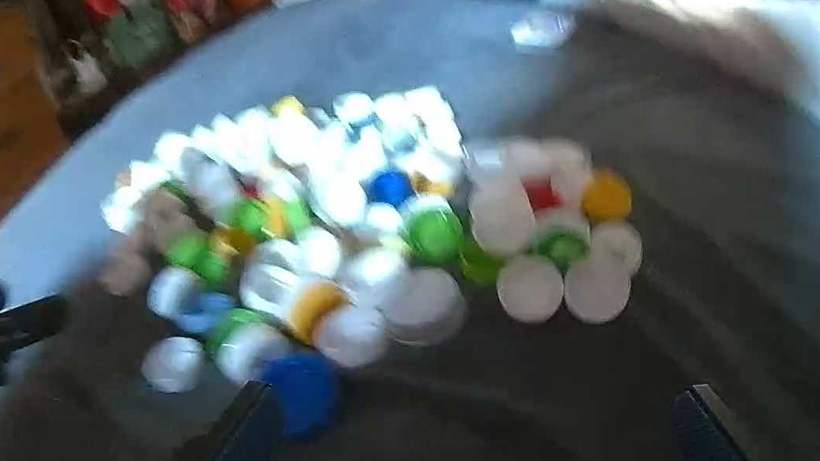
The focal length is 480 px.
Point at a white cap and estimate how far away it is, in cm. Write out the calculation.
Location: (529, 285)
Endpoints: (530, 256), (530, 323)
Size in pixels = 323 - 256 = 67 px
Real size: about 3.2 cm
Depth = focal length * real size / size in pixels = 480 * 3.2 / 67 = 22.9 cm
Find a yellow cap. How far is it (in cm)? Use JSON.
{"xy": [607, 197], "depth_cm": 26.5}
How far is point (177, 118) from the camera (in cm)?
45.6
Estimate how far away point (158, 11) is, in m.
1.116
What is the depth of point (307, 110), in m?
0.418
